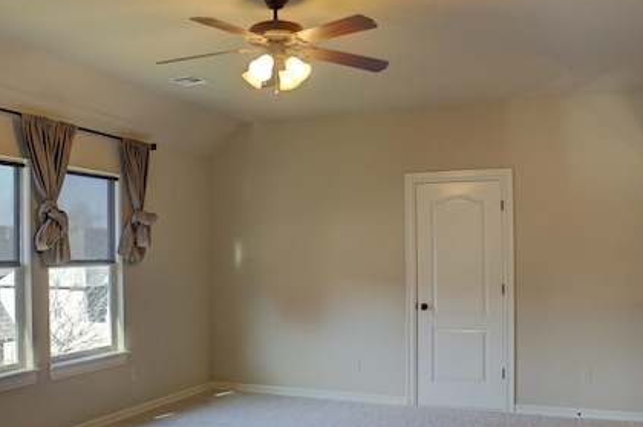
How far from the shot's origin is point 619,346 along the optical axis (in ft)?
18.6

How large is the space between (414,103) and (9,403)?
4.12 m

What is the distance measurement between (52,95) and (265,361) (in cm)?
336

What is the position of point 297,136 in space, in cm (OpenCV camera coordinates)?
(-24, -76, 666)

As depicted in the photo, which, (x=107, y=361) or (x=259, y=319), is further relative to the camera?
(x=259, y=319)

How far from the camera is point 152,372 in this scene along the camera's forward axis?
5.90 meters

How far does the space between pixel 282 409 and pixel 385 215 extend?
2054 mm

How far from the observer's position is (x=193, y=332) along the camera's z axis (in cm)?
657

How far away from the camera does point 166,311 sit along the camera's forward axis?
618 cm

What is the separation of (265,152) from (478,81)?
2333mm

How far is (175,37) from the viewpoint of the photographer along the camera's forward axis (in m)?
4.12

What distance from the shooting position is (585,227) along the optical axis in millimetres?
5819

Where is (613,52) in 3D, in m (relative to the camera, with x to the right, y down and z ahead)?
(1.93, -1.06, 4.65)

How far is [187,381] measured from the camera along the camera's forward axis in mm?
6422

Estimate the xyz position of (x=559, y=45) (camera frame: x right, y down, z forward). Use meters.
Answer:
(1.53, -1.08, 4.47)

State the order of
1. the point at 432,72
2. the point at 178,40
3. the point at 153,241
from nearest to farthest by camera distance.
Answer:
the point at 178,40, the point at 432,72, the point at 153,241

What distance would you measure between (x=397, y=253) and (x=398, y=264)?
0.33ft

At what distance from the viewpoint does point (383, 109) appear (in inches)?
247

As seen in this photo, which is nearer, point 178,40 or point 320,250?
point 178,40

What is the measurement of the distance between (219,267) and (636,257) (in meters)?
3.88

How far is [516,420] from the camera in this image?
219 inches

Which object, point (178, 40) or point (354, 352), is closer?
point (178, 40)

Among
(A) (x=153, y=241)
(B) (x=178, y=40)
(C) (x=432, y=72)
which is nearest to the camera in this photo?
(B) (x=178, y=40)
